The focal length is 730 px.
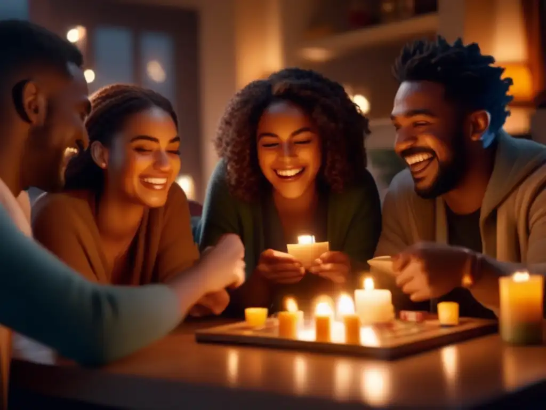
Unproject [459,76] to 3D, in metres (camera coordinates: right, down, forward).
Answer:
(0.41, -0.28, 1.61)

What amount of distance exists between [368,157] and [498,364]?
2.28 meters

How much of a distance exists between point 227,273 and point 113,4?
10.4 feet

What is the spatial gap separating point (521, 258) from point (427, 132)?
1.10 ft

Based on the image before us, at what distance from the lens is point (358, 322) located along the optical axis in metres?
1.12

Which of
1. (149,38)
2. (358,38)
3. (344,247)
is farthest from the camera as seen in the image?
(149,38)

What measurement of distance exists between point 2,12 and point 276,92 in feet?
6.53

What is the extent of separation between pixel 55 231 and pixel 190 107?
2959 mm

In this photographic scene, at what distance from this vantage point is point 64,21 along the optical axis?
12.6ft

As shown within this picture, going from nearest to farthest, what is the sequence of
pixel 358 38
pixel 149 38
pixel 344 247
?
pixel 344 247 → pixel 358 38 → pixel 149 38

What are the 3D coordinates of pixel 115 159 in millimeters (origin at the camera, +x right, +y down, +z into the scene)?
(-318, -92, 1463)

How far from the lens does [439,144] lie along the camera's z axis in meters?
1.59

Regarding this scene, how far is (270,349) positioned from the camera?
1.16m

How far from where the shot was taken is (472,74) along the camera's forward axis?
5.31 ft

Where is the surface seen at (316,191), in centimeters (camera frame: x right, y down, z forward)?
(11, -3, 182)

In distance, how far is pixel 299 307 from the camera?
1748mm

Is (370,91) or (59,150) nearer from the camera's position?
(59,150)

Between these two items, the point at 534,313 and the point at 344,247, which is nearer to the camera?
the point at 534,313

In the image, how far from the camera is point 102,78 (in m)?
3.92

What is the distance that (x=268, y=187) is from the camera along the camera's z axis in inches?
72.2

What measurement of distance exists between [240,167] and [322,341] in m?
0.74

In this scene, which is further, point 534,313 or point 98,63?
point 98,63

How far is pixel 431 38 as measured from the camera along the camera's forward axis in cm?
321
